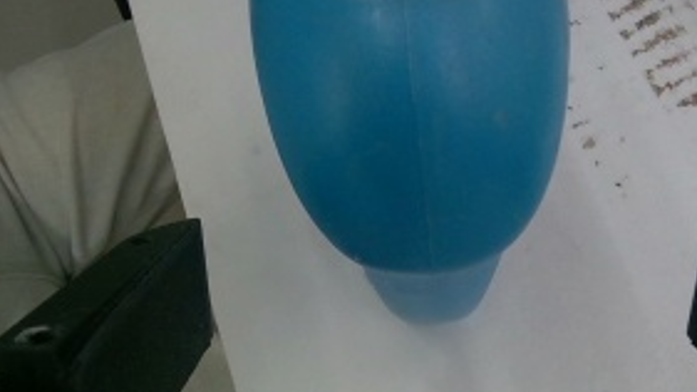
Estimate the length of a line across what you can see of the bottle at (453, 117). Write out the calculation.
Real size ≈ 4.8 cm
Opposite edges: (269, 117), (564, 117)
Size in the image = 564 − 269 = 295 px
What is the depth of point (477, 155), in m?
0.079
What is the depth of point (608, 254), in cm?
23.0
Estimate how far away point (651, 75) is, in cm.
25.0
